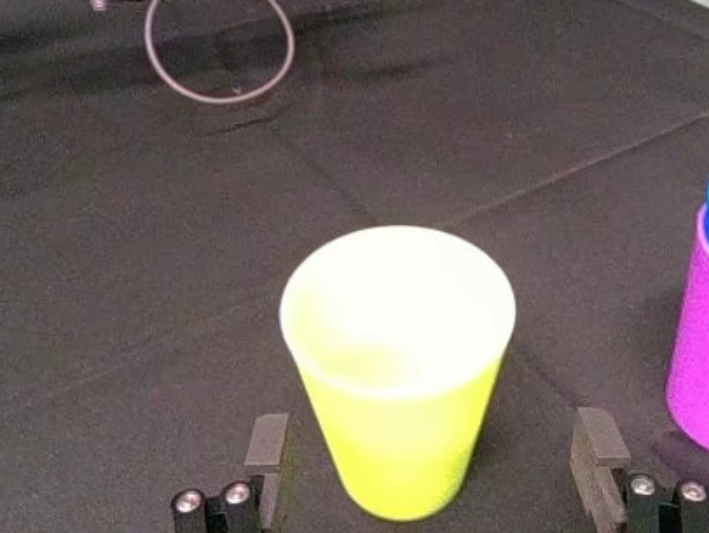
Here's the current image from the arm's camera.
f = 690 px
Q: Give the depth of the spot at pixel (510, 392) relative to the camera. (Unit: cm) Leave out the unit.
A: 26.3
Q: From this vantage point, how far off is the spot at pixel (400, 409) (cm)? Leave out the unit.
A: 17.1
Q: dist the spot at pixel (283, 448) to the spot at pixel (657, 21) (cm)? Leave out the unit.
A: 46.4
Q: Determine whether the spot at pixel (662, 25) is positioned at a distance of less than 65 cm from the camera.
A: yep
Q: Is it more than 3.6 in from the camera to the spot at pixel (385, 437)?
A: yep
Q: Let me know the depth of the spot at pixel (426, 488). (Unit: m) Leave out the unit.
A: 0.212
